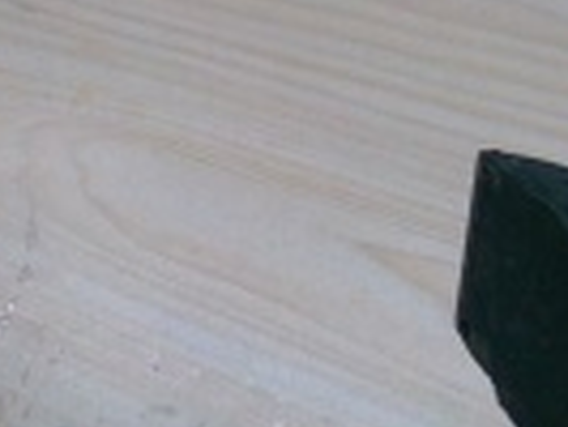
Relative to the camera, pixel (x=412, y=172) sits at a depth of 227 millimeters.
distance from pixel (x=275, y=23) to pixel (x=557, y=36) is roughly 75 millimeters
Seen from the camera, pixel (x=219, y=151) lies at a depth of 224 millimeters.
